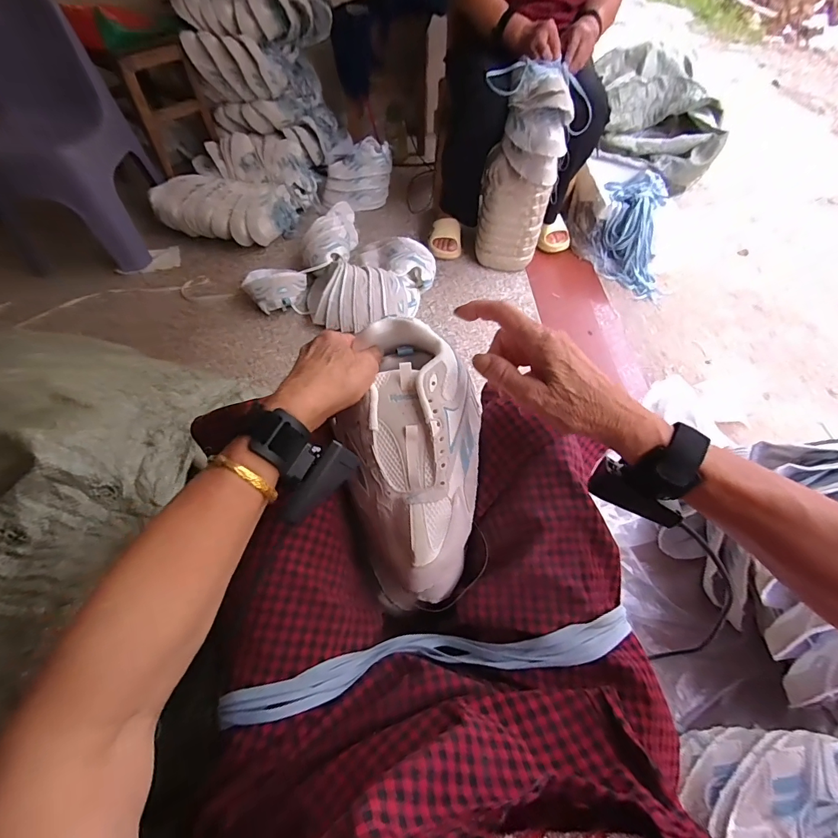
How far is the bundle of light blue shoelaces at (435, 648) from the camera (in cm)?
34.9
